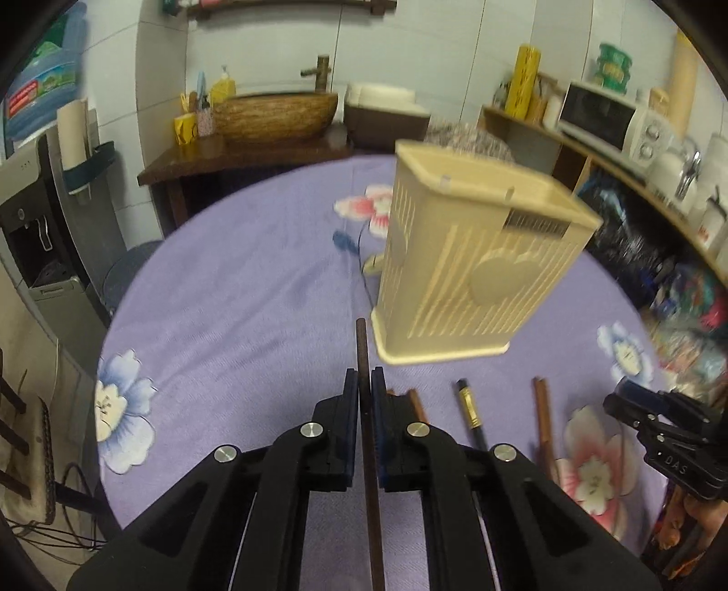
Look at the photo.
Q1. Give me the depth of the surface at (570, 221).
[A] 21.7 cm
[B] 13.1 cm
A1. B

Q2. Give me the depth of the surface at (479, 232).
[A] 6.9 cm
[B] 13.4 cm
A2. B

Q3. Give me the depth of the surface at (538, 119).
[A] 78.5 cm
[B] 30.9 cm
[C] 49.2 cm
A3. A

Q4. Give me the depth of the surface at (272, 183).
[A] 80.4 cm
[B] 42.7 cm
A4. B

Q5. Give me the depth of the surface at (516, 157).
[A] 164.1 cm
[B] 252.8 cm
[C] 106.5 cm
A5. C

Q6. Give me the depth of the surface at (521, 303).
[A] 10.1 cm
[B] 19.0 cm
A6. B

